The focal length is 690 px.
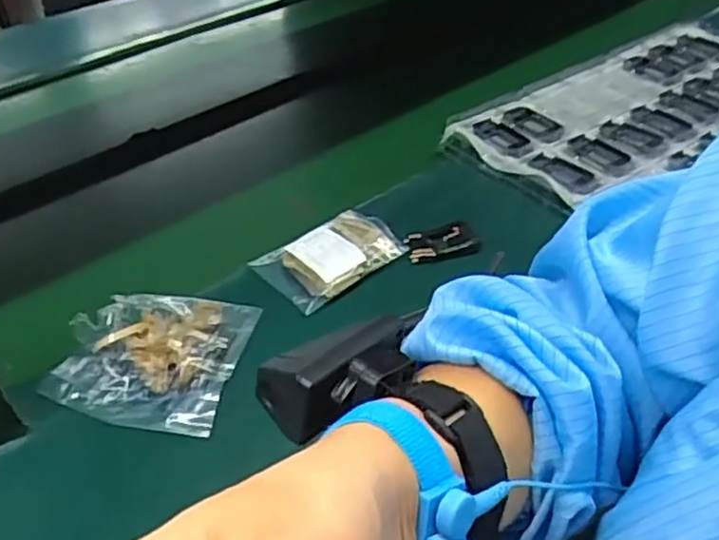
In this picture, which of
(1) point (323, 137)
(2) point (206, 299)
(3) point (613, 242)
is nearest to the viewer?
(3) point (613, 242)

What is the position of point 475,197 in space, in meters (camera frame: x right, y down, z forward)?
(0.126, -0.080, 0.758)

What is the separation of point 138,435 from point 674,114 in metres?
0.723

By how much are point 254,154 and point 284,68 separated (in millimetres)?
309

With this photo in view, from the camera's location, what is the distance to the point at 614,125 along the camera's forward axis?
2.754 feet

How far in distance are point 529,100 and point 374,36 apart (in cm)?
56.4

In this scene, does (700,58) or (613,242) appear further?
(700,58)

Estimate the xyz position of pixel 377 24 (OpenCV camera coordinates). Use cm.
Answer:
(3.6, -49.5, 137.9)

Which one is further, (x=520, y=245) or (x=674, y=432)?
(x=520, y=245)

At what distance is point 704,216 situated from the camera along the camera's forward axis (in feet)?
0.939

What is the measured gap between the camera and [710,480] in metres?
0.252

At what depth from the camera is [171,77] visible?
108.7 cm

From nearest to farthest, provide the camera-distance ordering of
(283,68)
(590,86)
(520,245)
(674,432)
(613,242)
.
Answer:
(674,432), (613,242), (520,245), (590,86), (283,68)

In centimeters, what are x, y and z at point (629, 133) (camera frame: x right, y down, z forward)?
(31.9, -16.2, 82.6)

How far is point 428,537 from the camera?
0.233 m

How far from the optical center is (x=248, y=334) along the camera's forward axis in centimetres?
58.0

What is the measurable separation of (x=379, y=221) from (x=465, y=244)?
0.293 ft

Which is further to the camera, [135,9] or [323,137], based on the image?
[135,9]

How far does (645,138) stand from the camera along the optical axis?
2.684 feet

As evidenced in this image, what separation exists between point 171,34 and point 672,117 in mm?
846

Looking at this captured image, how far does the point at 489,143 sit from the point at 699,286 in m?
0.553

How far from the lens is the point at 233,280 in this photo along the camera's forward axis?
0.632 meters

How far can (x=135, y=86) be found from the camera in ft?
3.511
